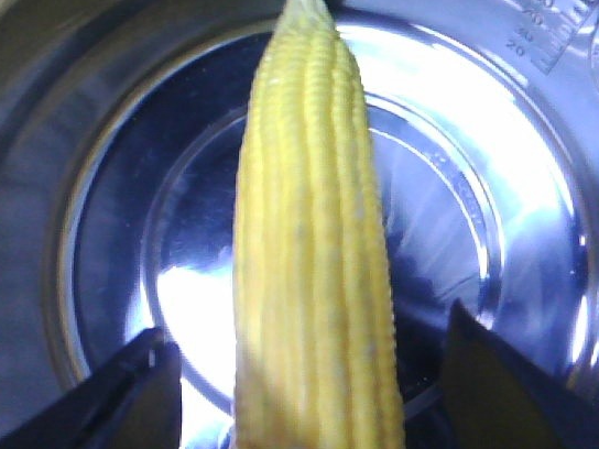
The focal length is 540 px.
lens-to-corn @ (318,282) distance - 0.11 meters
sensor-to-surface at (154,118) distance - 0.20 meters
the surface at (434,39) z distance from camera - 0.19 meters
